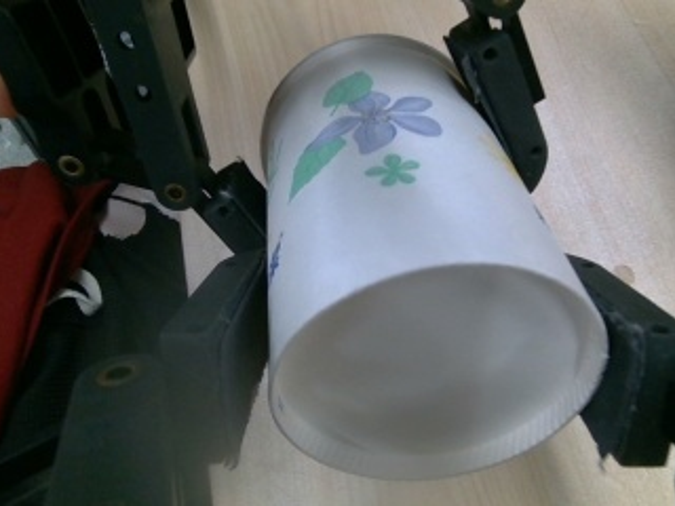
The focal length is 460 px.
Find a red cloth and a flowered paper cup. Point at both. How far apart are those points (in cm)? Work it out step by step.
Red cloth: pixel (7, 226), depth ≈ 25.2 cm
Flowered paper cup: pixel (439, 332), depth ≈ 6.2 cm
Gap across the image ≈ 20.8 cm
Depth gap = 25.2 − 6.2 = 19.0 cm
Distance = √(gap across the image² + depth gap²) = √(20.8² + 19.0²) = 28.2 cm
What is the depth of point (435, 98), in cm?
8.4
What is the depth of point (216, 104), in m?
0.21
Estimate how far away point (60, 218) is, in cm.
26.1
